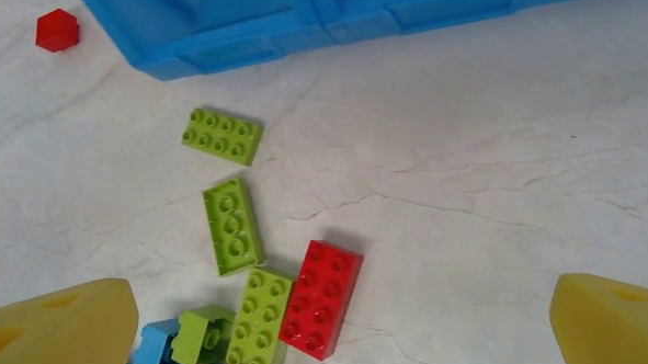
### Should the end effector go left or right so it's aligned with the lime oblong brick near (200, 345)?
left

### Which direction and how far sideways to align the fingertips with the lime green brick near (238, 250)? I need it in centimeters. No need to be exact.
left by 7 cm

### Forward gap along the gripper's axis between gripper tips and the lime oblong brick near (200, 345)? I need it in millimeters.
114 mm

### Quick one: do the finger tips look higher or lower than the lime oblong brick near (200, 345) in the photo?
higher

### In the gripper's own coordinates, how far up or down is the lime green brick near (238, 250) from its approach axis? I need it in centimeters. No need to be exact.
down by 13 cm

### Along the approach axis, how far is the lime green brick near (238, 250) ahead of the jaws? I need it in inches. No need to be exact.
7 in

